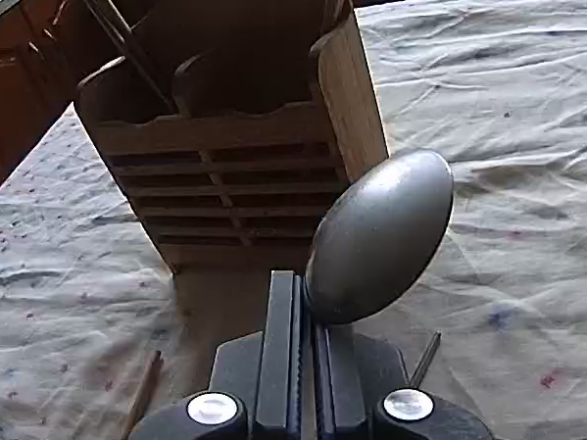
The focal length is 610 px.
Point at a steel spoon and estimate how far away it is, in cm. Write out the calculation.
Location: (380, 235)
Opposite edges: (334, 205), (423, 272)
Size in pixels = √((423 - 334)² + (272 - 205)²) = 111 px
Physical size ≈ 2.2 cm
Distance = focal length × physical size / size in pixels = 610 × 2.2 / 111 = 12.1 cm
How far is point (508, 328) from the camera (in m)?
0.272
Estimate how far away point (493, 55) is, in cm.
48.6
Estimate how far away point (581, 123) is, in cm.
38.0
